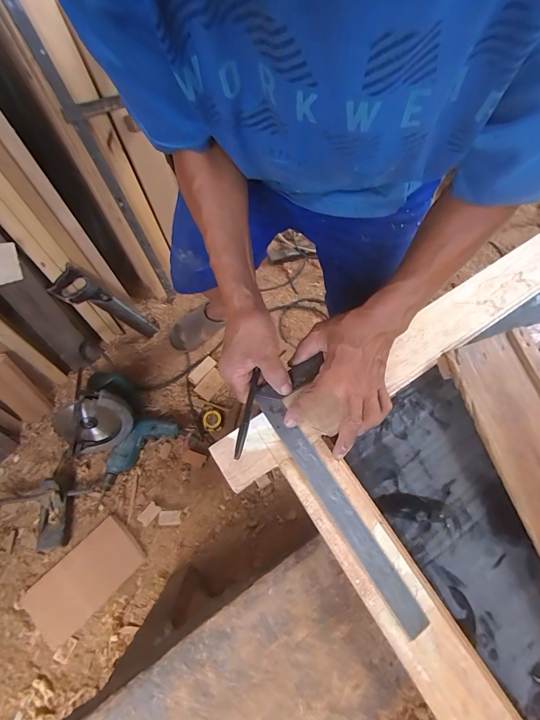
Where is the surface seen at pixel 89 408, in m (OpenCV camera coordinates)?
(-0.479, 0.127, 0.920)

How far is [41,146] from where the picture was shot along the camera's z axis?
1.008 meters

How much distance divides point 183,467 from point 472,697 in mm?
806

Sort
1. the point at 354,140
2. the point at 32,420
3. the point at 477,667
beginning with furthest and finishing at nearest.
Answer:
the point at 32,420 > the point at 477,667 > the point at 354,140

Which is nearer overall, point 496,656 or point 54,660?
point 496,656

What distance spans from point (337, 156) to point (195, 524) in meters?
0.922

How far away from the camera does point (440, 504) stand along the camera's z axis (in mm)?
410

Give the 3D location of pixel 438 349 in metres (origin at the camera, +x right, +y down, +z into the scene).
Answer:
(0.223, -0.013, 0.461)

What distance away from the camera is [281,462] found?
1.334ft

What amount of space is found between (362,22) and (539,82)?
13.0 centimetres

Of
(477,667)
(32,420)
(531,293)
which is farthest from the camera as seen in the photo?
(32,420)

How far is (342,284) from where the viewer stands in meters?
0.698

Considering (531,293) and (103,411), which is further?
(103,411)

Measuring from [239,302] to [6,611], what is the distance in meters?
0.972

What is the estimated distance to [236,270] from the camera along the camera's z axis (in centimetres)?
40.8

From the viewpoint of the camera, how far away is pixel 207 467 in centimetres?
101.5

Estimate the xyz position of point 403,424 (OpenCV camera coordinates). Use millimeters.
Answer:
(169, 82, 441)

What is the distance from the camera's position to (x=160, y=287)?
3.822ft

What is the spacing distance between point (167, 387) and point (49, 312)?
1.247 ft

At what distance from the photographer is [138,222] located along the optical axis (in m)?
1.033

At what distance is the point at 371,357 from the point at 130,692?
0.431 m

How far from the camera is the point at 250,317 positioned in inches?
15.72

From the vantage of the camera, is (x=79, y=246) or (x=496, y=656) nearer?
(x=496, y=656)
